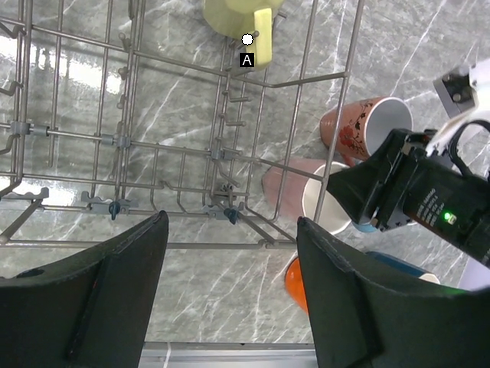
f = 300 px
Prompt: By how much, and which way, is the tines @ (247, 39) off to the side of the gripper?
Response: Right by 0.7 cm.

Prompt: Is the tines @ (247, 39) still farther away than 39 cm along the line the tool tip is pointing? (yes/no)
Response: No.

